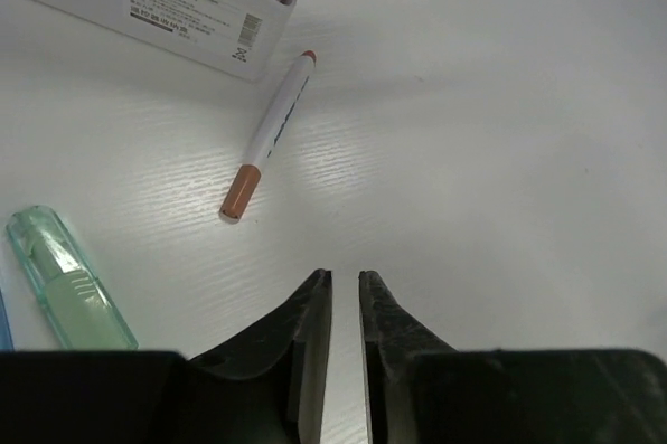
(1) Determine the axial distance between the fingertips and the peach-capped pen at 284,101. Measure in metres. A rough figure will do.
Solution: 0.15m
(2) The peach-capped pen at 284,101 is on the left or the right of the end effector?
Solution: Left
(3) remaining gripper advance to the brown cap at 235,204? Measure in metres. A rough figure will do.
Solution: 0.08m
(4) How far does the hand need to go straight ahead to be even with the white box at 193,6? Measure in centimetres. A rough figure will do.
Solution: 14cm
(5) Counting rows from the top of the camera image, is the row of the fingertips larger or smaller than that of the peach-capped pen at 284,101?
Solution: Larger
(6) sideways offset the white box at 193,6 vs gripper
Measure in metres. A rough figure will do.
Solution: Left: 0.08m
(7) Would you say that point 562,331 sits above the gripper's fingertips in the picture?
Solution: No
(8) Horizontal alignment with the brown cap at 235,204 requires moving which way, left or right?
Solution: Left
